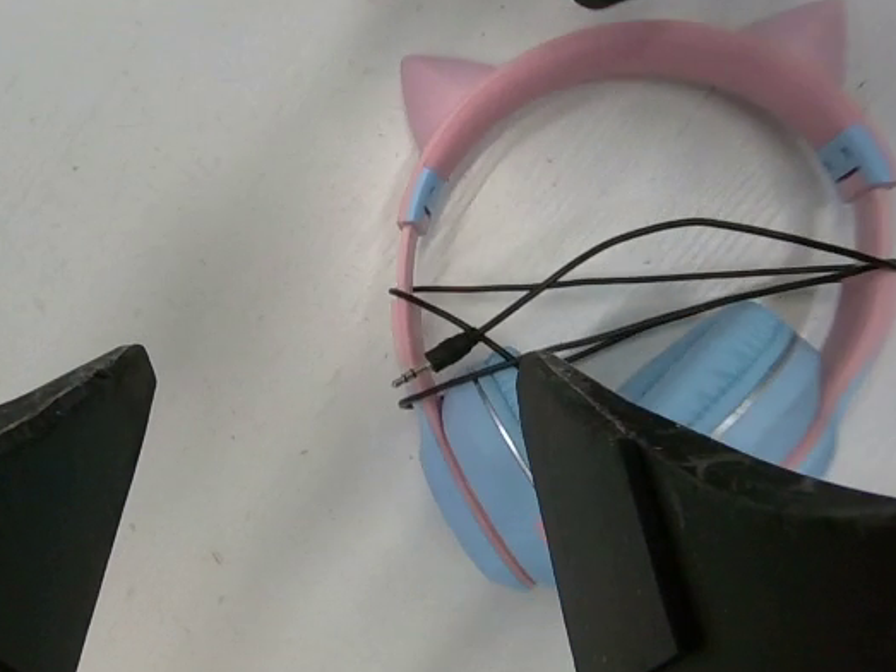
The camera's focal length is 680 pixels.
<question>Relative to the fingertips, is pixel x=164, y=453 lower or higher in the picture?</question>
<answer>lower</answer>
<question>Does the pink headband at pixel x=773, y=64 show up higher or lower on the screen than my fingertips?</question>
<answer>higher</answer>
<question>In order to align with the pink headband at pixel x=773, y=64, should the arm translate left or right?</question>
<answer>right</answer>
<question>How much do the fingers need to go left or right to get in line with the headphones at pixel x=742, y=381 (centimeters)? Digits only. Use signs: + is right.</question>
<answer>12.4</answer>
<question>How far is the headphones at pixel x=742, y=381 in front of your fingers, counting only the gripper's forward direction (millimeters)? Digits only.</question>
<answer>27</answer>
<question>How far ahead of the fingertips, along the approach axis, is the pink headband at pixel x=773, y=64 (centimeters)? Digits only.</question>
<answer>14.5</answer>
